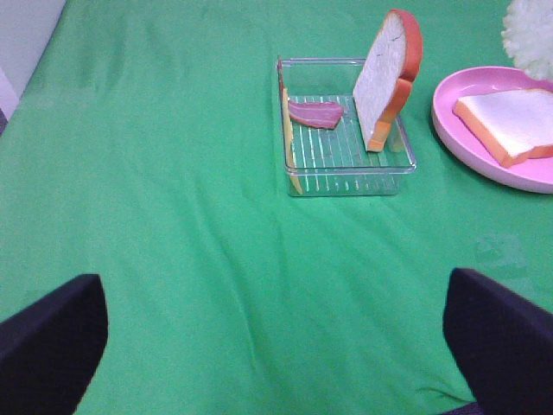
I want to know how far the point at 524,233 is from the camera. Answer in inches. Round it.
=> 17
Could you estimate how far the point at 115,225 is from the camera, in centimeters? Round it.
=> 43
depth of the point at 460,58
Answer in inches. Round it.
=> 25
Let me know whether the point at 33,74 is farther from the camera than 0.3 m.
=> Yes
